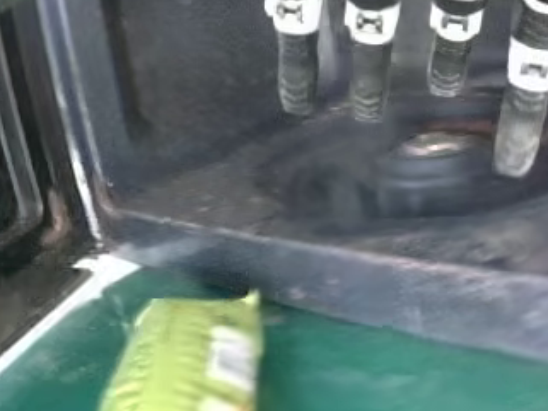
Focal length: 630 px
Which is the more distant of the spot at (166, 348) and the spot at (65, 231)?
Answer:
The spot at (65, 231)
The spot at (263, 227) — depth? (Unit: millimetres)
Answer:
Approximately 332 millimeters
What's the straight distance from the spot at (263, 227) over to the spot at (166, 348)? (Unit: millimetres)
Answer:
Approximately 105 millimeters
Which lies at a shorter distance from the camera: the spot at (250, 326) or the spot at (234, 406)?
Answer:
The spot at (234, 406)
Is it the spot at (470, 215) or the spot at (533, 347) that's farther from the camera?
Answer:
The spot at (470, 215)
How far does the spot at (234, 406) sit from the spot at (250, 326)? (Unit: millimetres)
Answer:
Approximately 53 millimeters
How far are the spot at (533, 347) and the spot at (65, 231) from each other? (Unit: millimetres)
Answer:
Approximately 302 millimeters
